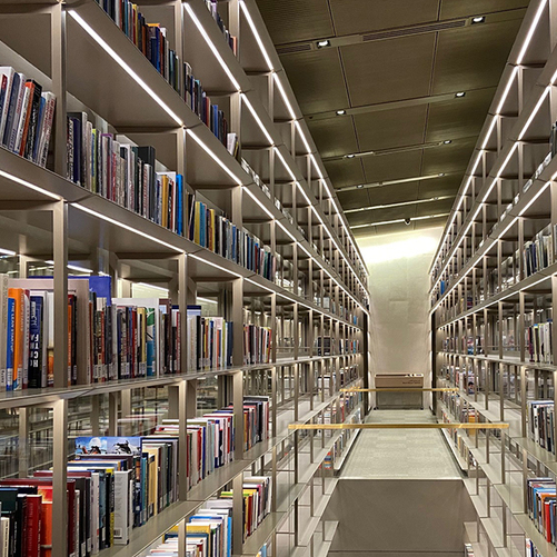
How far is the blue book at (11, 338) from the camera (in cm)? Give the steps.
Edge pixels: (11, 297), (9, 391)
Physical size: about 21.2 cm
Size in pixels = sqrt((11 - 9)^2 + (391 - 297)^2) = 94 px
Focal length: about 620 px
Distance = focal length * physical size / size in pixels = 620 * 21.2 / 94 = 139.8 cm
